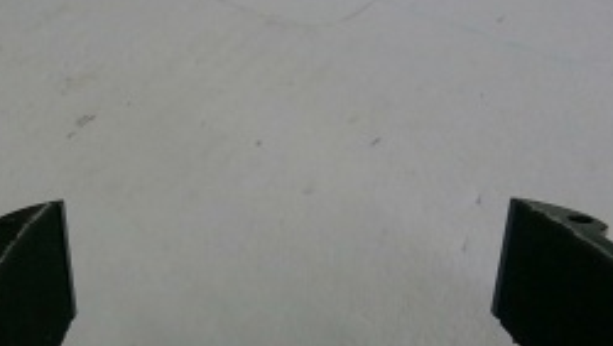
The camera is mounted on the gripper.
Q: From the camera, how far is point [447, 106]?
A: I'd say 0.212 meters.
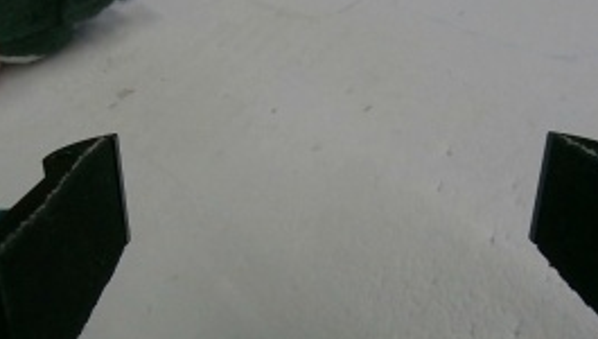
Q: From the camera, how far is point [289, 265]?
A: I'd say 0.182 meters.
